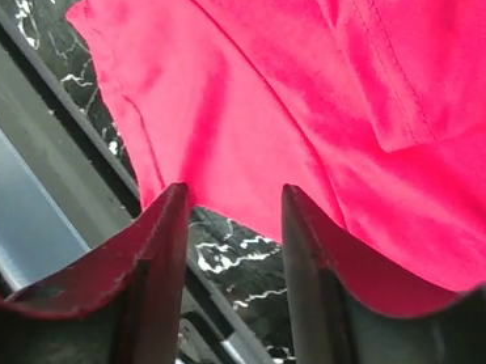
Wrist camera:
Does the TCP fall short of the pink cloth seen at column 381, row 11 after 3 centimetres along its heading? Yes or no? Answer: Yes.
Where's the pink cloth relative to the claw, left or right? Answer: Right.
